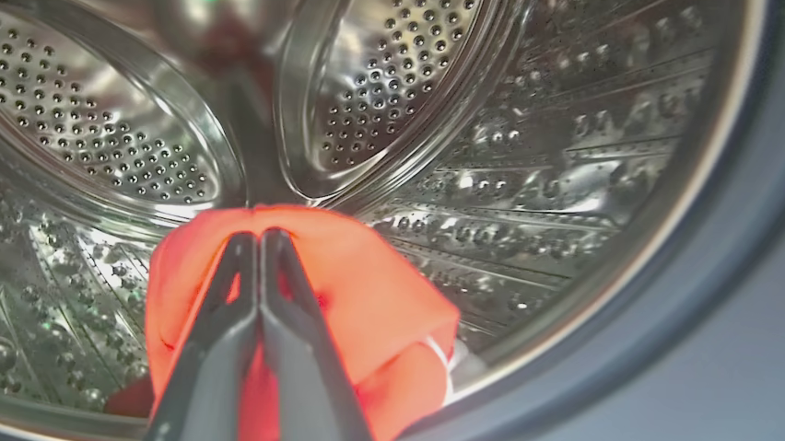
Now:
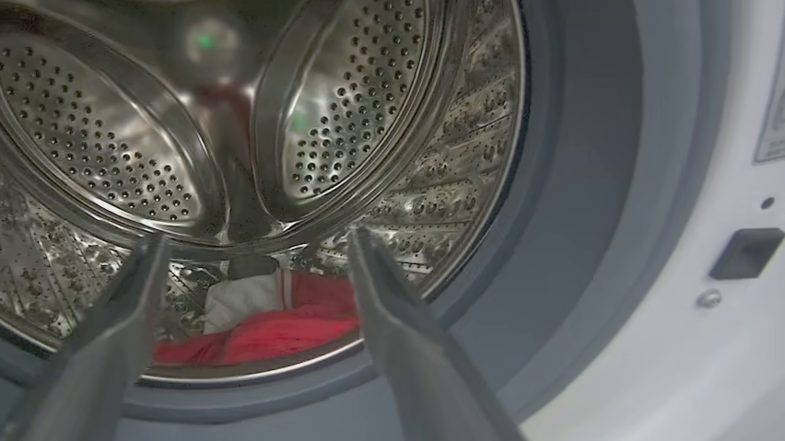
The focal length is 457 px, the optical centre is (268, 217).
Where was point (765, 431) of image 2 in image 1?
out of view
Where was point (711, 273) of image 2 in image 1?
out of view
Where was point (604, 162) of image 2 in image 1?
out of view
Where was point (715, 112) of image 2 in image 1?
out of view
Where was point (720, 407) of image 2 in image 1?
out of view
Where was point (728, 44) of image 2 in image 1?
out of view
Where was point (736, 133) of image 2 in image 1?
out of view
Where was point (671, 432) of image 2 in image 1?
out of view
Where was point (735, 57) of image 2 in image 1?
out of view
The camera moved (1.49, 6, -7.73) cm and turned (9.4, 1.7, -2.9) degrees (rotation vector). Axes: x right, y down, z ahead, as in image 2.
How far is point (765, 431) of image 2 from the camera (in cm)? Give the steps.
Match in image 1: out of view, so can't triangulate
Depth by eye ≈ 20.7 cm
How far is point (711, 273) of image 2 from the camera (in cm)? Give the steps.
Match in image 1: out of view, so can't triangulate
Depth by eye ≈ 17.2 cm
